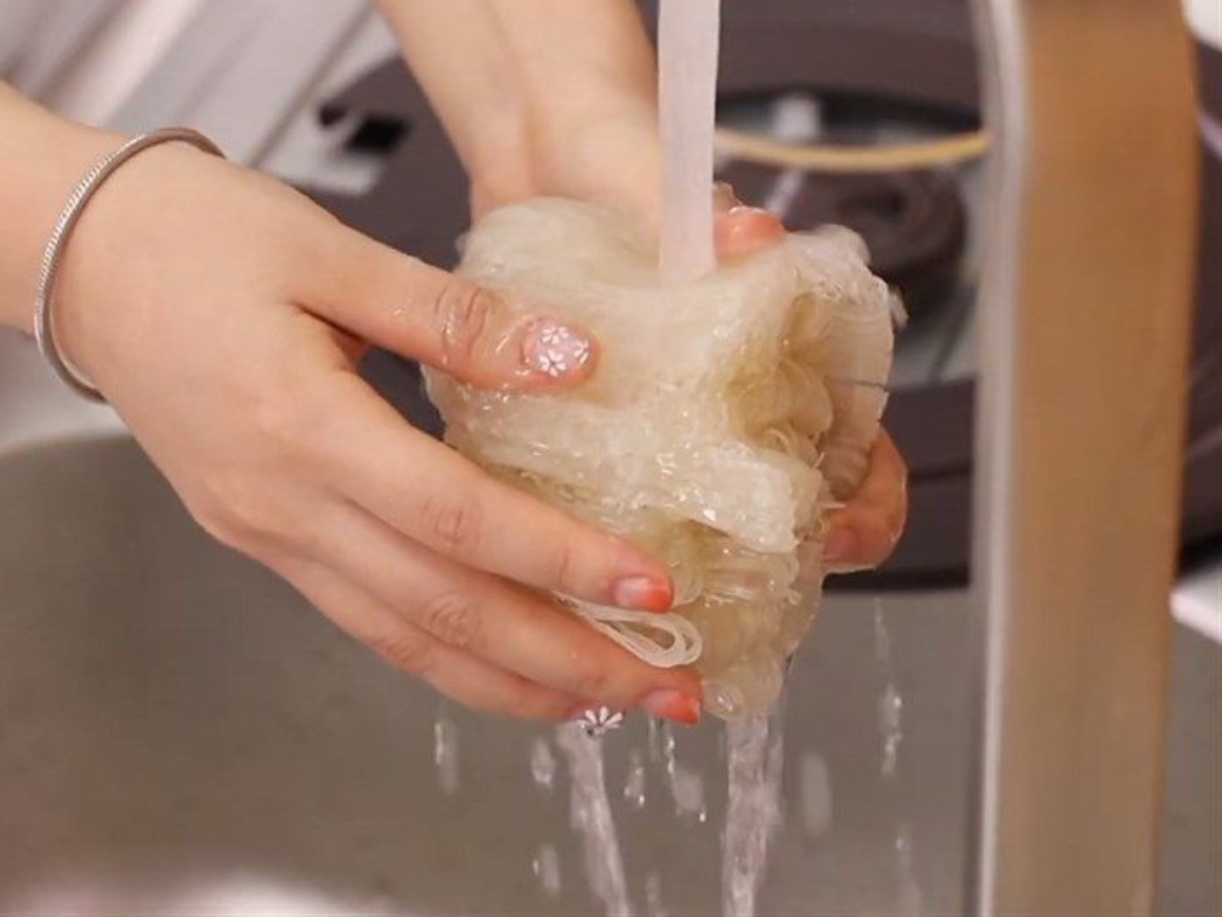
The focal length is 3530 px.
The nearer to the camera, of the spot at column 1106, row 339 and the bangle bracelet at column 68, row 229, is the spot at column 1106, row 339.
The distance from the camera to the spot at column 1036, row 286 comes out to forty-nine centimetres.
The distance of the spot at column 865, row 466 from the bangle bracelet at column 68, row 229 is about eighteen centimetres.
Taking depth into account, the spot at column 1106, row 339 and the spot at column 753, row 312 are twenty centimetres apart.
